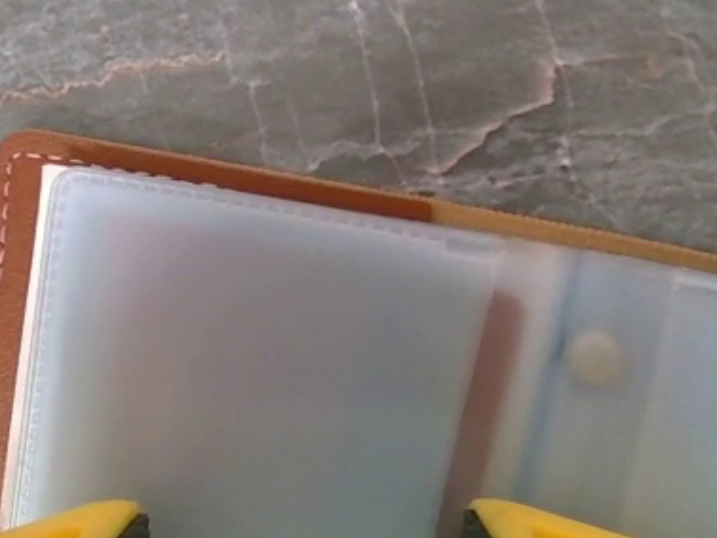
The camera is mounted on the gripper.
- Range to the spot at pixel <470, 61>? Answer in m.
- 0.092 m
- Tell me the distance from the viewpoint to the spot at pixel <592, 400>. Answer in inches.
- 3.6 in
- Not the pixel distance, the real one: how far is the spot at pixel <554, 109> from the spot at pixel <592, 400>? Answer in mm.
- 35 mm
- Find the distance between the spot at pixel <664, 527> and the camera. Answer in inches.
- 3.7 in
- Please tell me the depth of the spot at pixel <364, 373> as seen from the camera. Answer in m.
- 0.092 m
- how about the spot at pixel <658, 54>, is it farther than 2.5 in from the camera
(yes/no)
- yes
